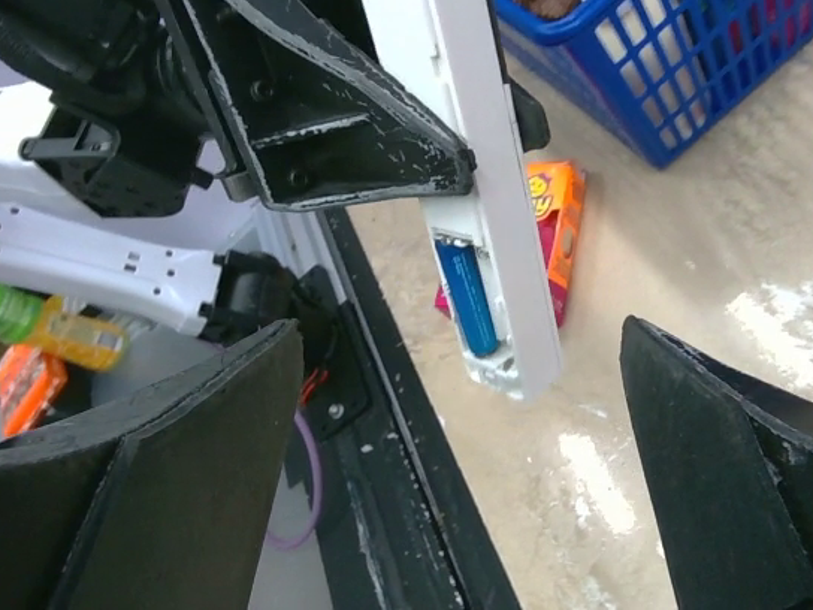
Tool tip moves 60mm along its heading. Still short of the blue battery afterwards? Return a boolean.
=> false
